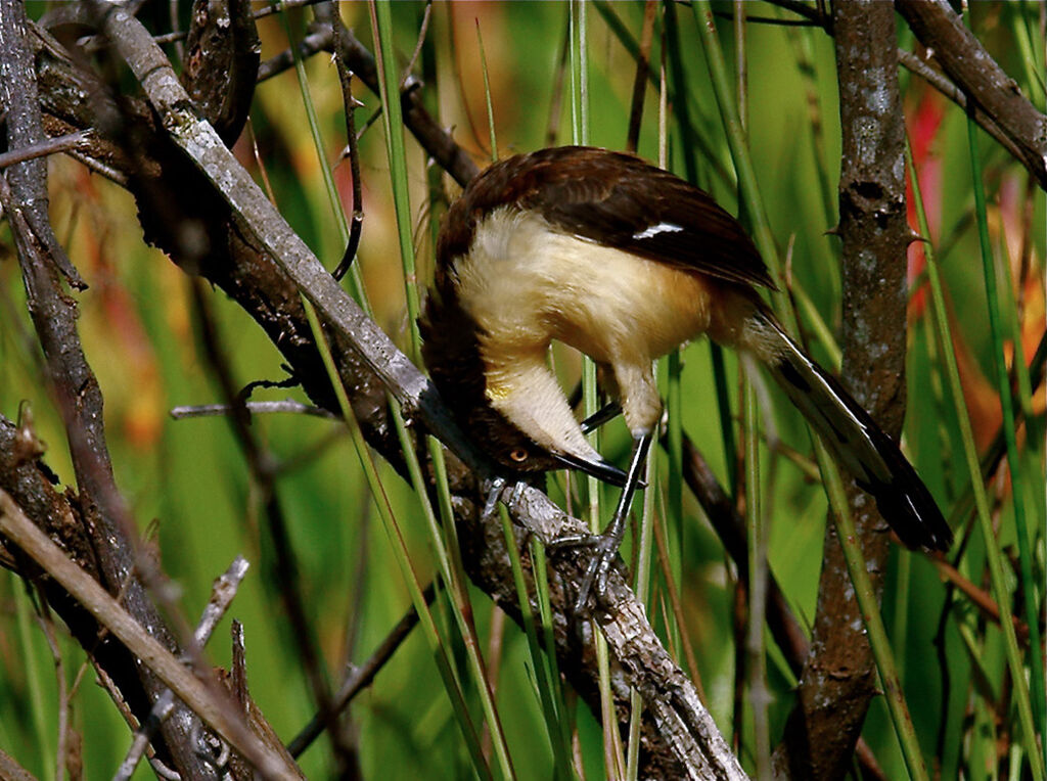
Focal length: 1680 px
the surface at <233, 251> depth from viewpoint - 0.507 meters
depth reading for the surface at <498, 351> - 0.529 meters
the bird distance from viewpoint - 0.523 meters
